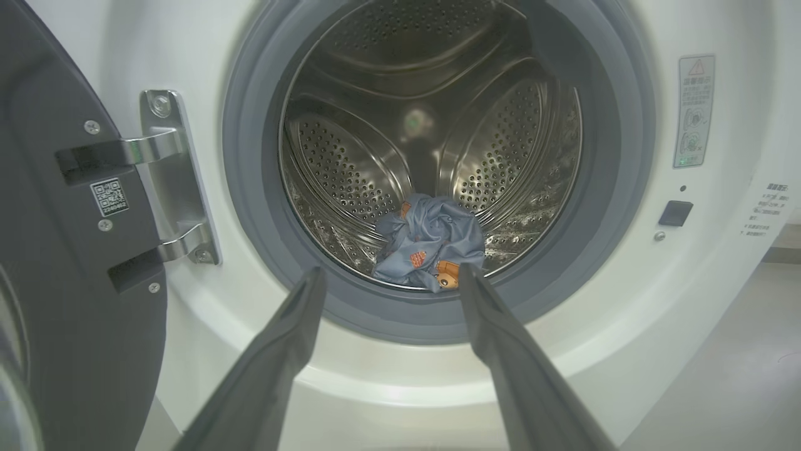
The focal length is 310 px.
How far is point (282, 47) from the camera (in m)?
0.194
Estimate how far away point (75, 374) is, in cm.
17.7
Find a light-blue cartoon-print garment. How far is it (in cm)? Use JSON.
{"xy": [432, 233], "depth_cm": 38.2}
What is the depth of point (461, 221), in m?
0.394
